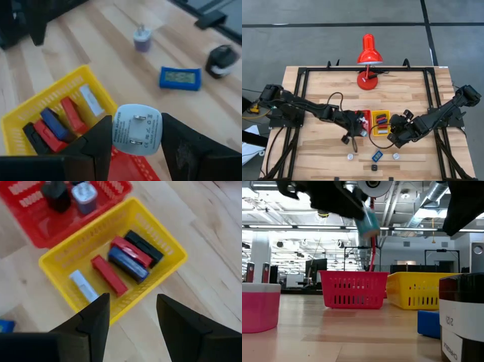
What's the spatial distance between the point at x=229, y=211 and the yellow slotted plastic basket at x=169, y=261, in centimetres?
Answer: 17.8
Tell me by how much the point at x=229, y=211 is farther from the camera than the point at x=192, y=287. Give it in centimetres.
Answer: 4.1
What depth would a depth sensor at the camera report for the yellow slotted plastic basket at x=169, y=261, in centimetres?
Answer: 23.3
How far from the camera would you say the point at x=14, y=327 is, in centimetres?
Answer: 22.4
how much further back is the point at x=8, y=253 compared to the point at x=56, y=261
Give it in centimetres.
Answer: 3.5
